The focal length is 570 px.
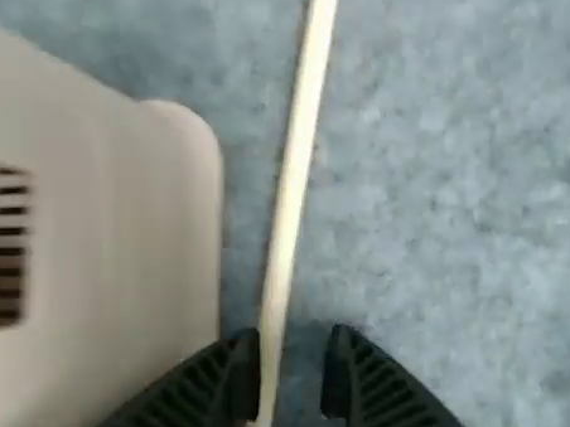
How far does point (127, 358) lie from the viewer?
10.1 centimetres

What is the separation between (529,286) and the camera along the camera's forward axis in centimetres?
10.9

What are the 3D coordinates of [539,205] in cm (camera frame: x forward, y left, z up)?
(11.1, -5.0, 0.1)

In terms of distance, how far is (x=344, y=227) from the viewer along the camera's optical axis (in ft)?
0.407

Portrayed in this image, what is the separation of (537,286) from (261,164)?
0.212ft

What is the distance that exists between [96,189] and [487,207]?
0.074m

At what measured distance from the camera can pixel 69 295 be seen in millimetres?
88

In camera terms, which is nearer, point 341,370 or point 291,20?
point 341,370

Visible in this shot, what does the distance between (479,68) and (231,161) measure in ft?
0.191

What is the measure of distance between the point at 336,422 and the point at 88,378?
5.4cm

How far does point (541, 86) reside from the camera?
11.3 centimetres

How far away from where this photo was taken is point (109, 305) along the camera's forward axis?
0.097 m

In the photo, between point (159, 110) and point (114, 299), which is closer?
point (114, 299)

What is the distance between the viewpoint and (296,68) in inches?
5.20

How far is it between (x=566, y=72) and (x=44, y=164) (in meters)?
0.096

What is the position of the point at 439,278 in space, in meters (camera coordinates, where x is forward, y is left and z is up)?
(0.116, -0.032, -0.013)

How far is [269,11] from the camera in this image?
0.447ft

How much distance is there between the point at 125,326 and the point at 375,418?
46 mm

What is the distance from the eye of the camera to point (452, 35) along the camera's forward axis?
4.74 inches

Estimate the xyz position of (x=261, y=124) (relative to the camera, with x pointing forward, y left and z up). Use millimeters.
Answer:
(134, 5, 21)

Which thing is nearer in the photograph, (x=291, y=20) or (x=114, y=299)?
(x=114, y=299)
